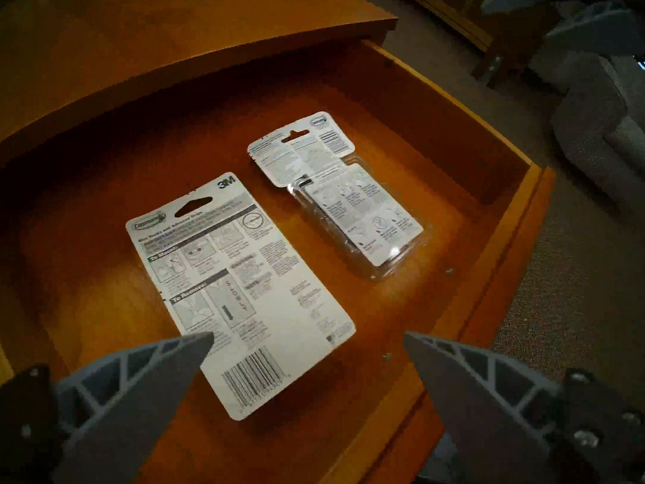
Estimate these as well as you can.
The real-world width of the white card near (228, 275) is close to 0.10 metres.
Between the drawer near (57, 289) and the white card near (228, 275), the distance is 0.13 metres.
